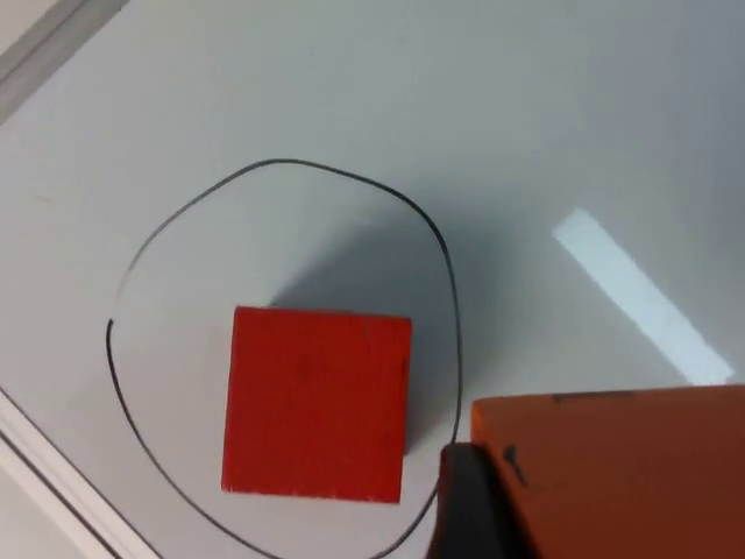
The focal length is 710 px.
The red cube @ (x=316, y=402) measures 4.9 cm across.
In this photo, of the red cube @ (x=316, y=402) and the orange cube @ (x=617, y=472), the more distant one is the red cube.
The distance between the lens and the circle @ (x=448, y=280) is 25.3 cm.
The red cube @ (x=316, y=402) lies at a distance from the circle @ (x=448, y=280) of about 8.1 cm.
